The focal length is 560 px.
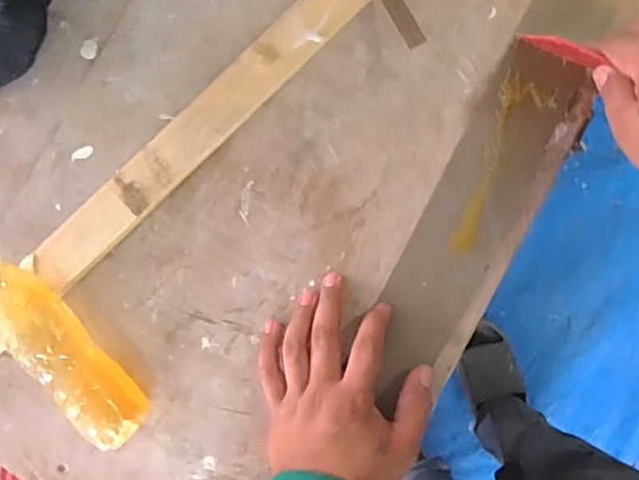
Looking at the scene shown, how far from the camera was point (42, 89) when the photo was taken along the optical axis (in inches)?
18.80

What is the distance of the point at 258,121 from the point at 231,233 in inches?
3.80

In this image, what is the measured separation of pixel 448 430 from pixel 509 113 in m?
0.86

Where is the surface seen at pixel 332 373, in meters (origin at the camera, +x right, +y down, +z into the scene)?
(0.009, 0.093, 0.404)

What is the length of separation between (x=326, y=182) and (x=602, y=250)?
888 mm

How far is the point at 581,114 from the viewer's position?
1.451 feet

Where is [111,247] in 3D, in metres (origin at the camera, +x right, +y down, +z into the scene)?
(-0.170, 0.006, 0.454)

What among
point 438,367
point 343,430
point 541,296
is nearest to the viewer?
point 343,430

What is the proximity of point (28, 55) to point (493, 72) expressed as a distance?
1.207 ft

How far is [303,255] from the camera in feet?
1.49

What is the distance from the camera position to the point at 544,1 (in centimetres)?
45.0

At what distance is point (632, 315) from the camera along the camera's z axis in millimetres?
1153

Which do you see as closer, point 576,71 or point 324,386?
point 324,386

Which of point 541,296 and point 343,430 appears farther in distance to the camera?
point 541,296

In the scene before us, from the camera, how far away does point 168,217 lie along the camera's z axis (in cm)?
46.4

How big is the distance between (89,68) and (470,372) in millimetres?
908

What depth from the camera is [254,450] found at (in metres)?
0.45

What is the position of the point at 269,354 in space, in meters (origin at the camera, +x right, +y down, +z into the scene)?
(-0.039, 0.086, 0.433)

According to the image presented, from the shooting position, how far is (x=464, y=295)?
0.45 metres

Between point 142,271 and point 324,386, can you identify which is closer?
point 324,386

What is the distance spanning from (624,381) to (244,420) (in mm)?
971

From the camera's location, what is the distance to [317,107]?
0.46 m

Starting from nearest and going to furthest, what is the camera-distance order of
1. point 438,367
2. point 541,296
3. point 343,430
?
1. point 343,430
2. point 438,367
3. point 541,296
